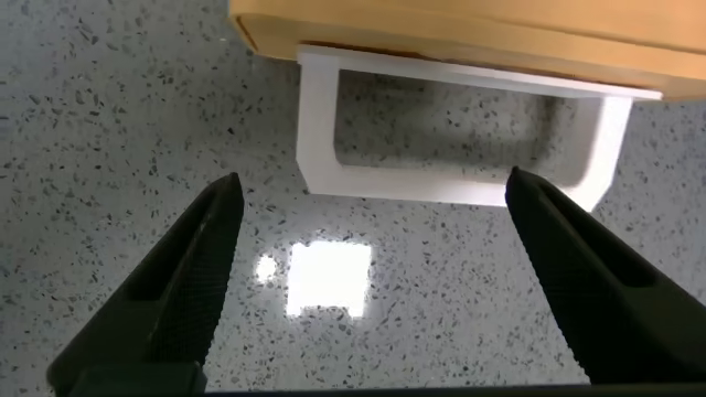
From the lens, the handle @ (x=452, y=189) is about 15.3 cm away.
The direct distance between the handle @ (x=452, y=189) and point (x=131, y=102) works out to 15.4 cm.
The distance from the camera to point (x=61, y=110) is 16.4 cm.
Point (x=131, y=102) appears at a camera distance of 16.8 cm.
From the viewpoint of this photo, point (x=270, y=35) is 11.9 cm away.
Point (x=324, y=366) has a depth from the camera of 21.2 cm.
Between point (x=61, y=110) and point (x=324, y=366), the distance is 19.1 cm.
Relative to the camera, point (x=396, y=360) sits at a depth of 21.8 cm.
